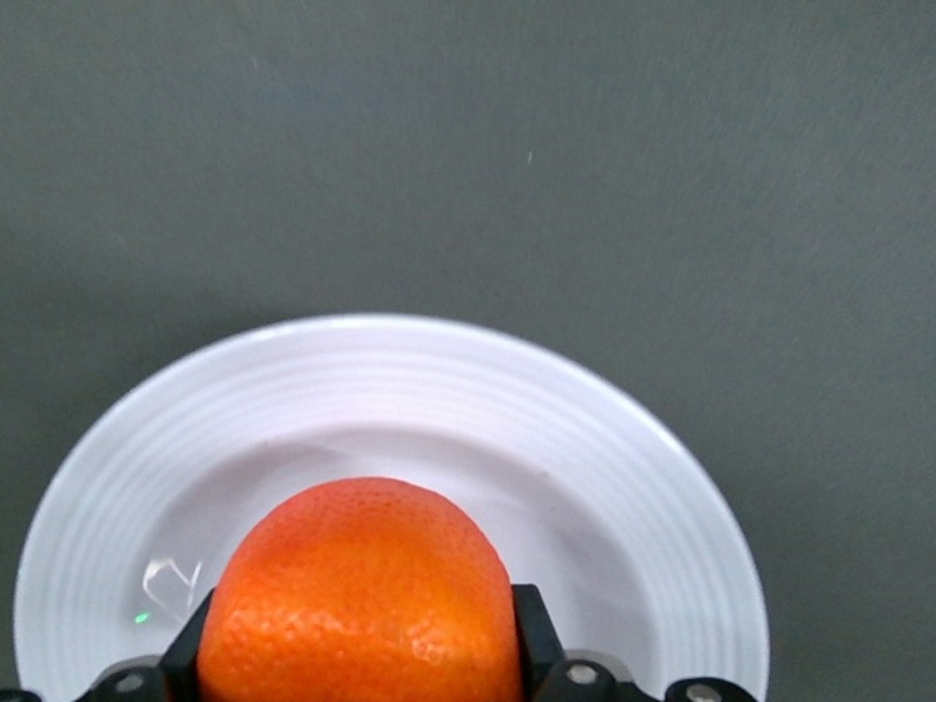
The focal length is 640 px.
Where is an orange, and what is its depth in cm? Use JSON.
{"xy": [358, 656], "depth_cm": 11.0}
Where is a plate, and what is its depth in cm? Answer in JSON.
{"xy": [599, 509], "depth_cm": 17.6}
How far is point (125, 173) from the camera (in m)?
0.185
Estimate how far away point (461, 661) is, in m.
0.115
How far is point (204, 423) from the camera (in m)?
0.173
